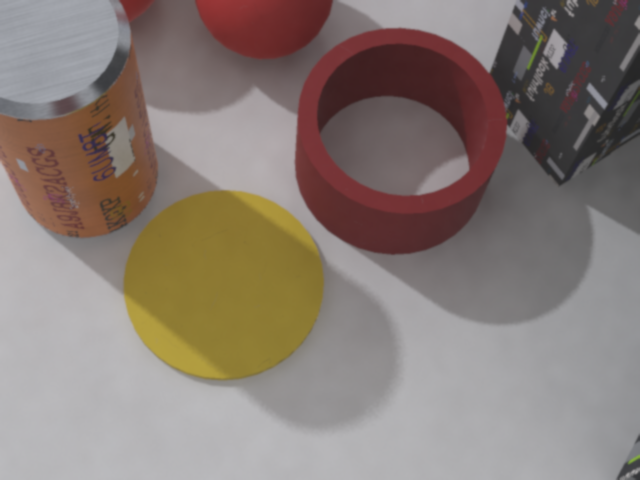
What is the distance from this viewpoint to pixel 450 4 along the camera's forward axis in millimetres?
558

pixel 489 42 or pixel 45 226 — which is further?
pixel 489 42

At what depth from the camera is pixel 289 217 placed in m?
0.504

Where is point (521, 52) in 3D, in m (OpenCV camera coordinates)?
(0.090, -0.084, 0.483)

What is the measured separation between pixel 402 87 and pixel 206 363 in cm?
16.5

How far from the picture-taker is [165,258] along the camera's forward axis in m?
0.493

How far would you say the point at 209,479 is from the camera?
46.0 centimetres

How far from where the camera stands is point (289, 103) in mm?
531

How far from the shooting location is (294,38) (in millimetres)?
504

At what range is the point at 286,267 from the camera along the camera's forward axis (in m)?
0.494

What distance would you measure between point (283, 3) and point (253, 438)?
0.195 meters

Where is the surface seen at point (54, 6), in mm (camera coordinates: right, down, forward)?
(-99, -87, 403)

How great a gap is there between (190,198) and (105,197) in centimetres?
5.3

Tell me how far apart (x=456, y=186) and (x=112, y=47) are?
0.159 meters

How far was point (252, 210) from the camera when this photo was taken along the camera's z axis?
50.4 centimetres

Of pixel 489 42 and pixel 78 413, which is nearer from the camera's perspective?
pixel 78 413

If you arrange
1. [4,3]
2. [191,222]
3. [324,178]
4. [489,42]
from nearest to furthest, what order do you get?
[4,3] < [324,178] < [191,222] < [489,42]
